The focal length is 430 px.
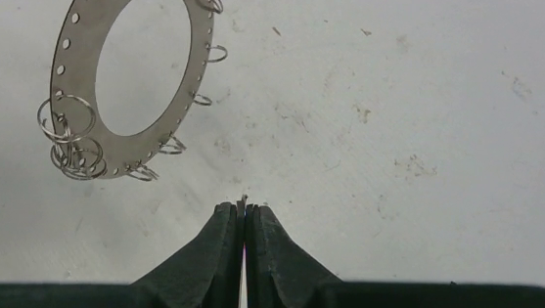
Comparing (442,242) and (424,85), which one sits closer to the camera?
(442,242)

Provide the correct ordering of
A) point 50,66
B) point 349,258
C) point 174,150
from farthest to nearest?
point 50,66 → point 174,150 → point 349,258

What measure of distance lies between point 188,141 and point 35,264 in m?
0.162

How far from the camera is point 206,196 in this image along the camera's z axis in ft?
1.194

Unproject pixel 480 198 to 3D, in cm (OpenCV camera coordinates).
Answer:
(18.1, 3.8, 37.7)

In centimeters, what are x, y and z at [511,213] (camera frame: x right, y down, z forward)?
(20.5, 5.1, 37.3)

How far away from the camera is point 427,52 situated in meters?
0.438

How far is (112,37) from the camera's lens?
0.426 metres

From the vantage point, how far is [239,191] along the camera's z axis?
0.367 meters

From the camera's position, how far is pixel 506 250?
36.0 cm

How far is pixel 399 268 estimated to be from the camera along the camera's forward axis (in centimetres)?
34.8

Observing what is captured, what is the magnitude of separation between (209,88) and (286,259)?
0.333m

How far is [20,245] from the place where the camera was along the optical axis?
1.106 ft

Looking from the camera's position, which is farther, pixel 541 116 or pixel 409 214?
pixel 541 116

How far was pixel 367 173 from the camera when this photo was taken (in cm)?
38.0

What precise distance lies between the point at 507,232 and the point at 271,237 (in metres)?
0.330

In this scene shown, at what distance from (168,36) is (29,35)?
14.2 centimetres

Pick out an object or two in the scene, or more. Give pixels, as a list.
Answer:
- keyring [74, 53]
